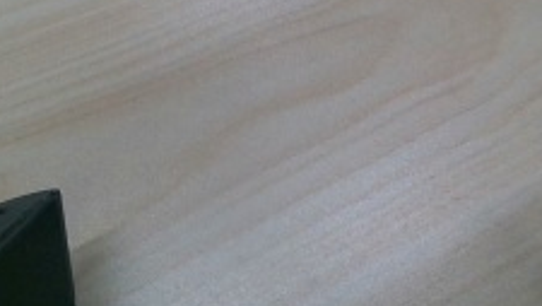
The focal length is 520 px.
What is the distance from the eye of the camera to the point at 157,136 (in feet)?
0.378

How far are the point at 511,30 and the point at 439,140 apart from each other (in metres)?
0.039

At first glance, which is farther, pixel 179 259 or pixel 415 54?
pixel 415 54

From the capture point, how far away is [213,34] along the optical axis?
0.129 meters

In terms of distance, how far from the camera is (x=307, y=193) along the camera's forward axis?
0.357 feet

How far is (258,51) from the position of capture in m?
0.127

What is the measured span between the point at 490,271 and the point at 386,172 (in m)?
0.028

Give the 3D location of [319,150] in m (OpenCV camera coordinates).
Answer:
(0.010, 0.000, 0.114)

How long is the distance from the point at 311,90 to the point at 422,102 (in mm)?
25

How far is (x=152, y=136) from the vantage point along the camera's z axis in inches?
4.53

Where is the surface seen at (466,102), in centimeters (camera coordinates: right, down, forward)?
(4.5, -1.1, 12.0)

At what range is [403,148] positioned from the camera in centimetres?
11.4

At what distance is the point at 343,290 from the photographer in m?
0.099

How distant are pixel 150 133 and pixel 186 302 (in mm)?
39

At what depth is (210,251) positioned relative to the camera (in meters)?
0.103

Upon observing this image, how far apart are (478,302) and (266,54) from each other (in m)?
0.072

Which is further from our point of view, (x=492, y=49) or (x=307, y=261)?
(x=492, y=49)

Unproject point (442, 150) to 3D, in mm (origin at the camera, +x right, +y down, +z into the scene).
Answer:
(37, 0, 114)

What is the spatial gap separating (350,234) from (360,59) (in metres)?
0.045

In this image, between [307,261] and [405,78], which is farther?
[405,78]

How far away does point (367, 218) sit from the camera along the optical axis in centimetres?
10.6
